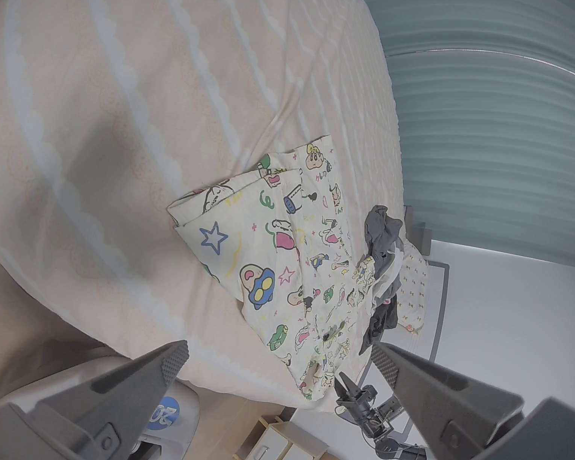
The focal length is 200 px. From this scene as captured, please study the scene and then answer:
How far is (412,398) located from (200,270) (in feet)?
0.598

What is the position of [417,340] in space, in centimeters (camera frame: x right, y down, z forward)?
(96.7, 78.1, 114.2)

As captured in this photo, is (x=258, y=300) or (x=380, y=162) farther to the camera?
(x=380, y=162)

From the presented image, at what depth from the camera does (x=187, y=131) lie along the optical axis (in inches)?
5.99

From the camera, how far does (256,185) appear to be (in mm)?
191

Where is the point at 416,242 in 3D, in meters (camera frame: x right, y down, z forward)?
(1.245, 0.100, 1.695)

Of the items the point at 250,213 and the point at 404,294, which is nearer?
the point at 250,213

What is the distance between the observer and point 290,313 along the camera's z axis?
10.78 inches

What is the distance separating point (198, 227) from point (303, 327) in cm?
26.4

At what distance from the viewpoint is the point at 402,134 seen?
1.285m

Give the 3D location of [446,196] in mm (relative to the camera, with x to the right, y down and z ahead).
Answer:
(1340, -309, 1391)

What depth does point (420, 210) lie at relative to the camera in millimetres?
1720

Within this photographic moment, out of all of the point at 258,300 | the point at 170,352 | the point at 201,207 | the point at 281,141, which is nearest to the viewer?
the point at 170,352

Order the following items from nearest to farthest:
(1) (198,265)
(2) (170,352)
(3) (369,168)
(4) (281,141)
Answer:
(2) (170,352) → (1) (198,265) → (4) (281,141) → (3) (369,168)

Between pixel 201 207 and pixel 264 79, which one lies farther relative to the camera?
pixel 264 79

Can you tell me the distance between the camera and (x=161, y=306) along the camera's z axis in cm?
14.5

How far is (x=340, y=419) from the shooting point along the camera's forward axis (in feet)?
3.067

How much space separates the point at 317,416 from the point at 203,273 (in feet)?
5.009

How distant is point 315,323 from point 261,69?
16.98 inches

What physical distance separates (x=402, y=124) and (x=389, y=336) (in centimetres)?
155.8

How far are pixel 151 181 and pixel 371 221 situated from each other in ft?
1.937

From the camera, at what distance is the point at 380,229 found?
60.3cm

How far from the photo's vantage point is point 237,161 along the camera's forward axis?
19.8 centimetres
